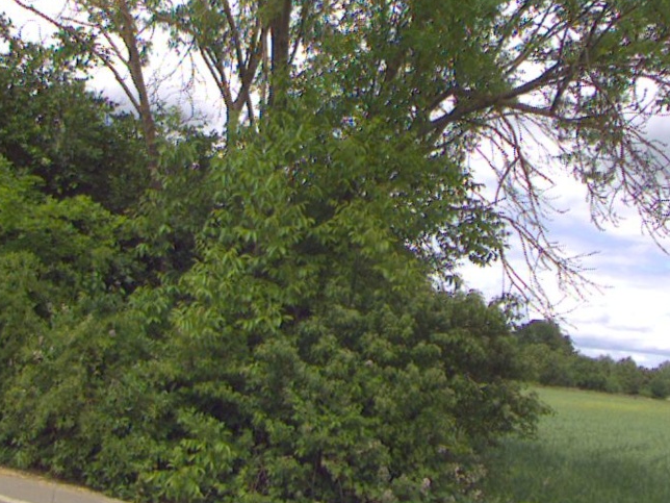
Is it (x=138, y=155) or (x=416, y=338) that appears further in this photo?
(x=138, y=155)

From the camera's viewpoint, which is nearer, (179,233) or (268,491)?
(268,491)

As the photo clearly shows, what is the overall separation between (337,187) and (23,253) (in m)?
4.62

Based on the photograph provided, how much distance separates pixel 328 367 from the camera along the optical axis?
38.2ft

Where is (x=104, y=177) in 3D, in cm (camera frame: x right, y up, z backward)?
(-364, 112, -1606)

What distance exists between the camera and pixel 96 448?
38.5ft

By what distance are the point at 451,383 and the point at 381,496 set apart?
154 centimetres

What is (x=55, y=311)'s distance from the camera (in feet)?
39.4

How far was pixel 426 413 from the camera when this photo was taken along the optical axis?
11230 millimetres

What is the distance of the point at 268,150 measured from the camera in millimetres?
12839

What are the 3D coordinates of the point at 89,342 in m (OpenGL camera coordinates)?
(-2.89, -1.02, -11.85)

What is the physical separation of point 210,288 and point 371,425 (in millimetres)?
2384

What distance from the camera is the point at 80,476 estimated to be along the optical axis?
11896mm

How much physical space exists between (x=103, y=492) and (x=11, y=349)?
6.66 feet

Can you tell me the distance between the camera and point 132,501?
11.1 metres

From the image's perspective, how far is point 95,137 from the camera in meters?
14.8

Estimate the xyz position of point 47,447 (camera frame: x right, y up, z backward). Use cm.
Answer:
(-359, -233, -1234)

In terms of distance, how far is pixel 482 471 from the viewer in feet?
39.4

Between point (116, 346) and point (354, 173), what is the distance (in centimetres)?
349

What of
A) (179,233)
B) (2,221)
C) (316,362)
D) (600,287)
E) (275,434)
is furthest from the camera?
(600,287)

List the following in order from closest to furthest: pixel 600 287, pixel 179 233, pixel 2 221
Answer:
pixel 2 221, pixel 179 233, pixel 600 287

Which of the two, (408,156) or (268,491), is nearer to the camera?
(268,491)

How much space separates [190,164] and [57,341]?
2.92 m
